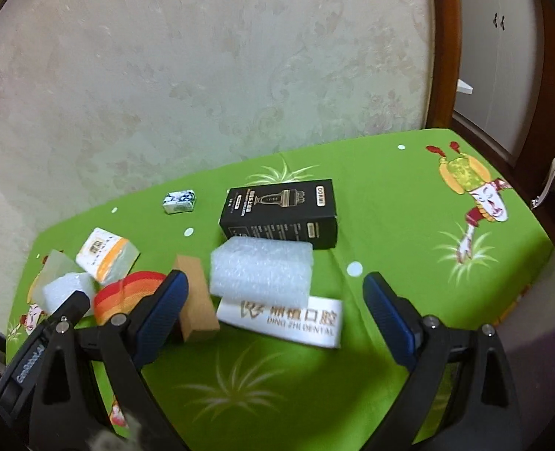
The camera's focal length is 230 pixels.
how about the brown block seen at (195, 298), is it farther than 6.8 centimeters from the camera yes
how about the white dental box seen at (283, 319), is it farther than 9.6 centimeters from the camera yes
how about the small blue-white packet seen at (179, 201), is it farther than 30 centimeters from the camera no
